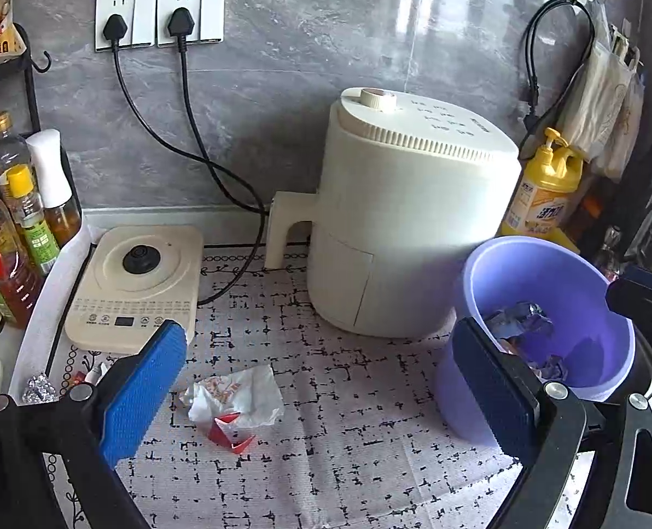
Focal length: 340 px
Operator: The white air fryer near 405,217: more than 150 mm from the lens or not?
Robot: Yes.
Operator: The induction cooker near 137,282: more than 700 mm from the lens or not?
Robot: No.
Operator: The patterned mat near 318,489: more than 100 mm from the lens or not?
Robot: Yes.
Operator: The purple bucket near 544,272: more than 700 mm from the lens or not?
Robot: No.
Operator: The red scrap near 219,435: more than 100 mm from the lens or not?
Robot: Yes.
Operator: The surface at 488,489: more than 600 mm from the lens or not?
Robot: No.
